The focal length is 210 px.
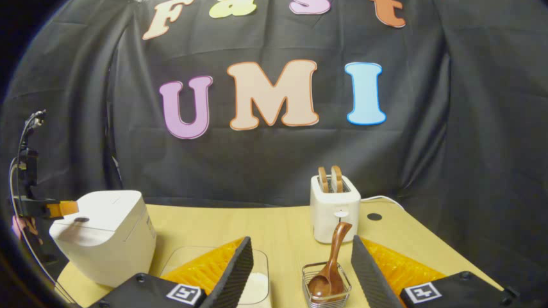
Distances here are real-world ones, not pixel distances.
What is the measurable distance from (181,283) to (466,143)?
1.045m

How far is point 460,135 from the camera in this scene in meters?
0.644

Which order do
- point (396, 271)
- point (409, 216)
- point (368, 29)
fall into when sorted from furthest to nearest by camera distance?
point (368, 29), point (409, 216), point (396, 271)

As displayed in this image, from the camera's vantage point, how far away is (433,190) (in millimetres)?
772

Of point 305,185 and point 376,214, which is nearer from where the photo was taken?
point 376,214

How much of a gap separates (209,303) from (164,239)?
0.606m

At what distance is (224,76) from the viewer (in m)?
0.806

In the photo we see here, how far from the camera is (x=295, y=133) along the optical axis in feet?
2.724

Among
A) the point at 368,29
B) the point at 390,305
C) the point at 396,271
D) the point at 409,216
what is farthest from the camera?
the point at 368,29

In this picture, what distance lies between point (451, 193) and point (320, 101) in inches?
31.35

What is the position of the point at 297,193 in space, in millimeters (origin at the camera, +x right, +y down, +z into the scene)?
(97, 195, 872)

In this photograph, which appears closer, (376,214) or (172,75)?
(376,214)

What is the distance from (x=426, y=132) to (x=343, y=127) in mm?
396

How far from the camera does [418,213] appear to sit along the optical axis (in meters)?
0.800

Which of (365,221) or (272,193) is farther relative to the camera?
(272,193)

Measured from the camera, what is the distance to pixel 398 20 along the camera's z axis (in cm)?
70.0

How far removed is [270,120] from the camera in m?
0.822

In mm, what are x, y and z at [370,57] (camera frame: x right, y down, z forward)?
(411, -496, 749)

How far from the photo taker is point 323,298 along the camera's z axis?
243mm

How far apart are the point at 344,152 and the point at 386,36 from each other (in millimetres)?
684

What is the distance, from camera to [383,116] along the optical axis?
774 mm

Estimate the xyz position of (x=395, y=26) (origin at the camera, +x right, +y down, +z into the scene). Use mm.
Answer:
(574, -743, 708)

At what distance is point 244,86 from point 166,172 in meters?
0.568
